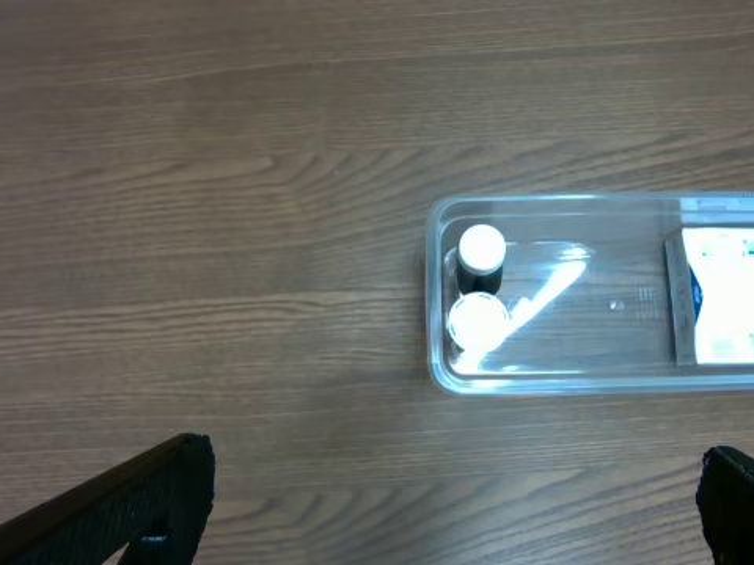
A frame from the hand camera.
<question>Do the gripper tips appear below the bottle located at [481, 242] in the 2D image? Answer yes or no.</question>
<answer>Yes.</answer>
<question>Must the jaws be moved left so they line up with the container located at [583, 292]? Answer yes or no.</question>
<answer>No.</answer>
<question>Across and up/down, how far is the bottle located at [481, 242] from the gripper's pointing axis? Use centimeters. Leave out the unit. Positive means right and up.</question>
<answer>(1.7, -4.5)</answer>
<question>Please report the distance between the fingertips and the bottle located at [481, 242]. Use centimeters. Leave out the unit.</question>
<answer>23.1</answer>
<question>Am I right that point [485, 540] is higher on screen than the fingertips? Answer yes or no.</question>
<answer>No.</answer>
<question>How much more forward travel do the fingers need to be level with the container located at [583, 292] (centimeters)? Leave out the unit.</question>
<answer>31.7</answer>
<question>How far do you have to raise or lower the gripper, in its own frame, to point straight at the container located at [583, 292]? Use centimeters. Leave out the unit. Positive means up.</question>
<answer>-12.6</answer>
